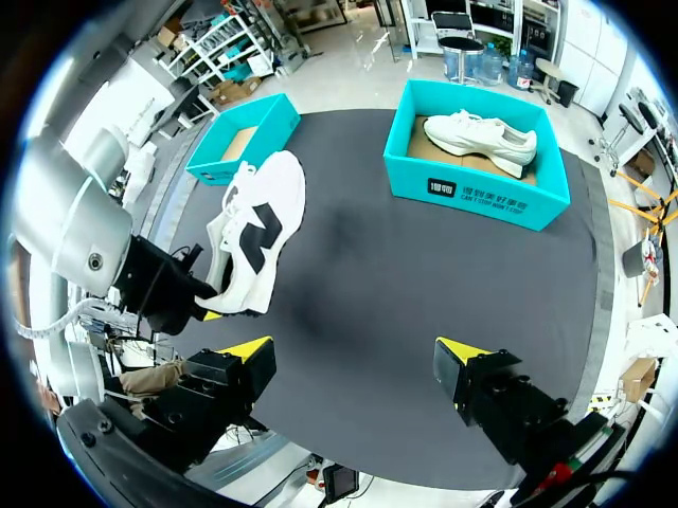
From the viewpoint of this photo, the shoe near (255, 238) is 30.2 centimetres away.
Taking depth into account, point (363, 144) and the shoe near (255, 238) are 42.3 centimetres apart.
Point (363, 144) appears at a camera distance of 55.9 centimetres.
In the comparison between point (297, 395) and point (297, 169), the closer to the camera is point (297, 169).
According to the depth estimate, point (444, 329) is 39.8 centimetres from the camera.
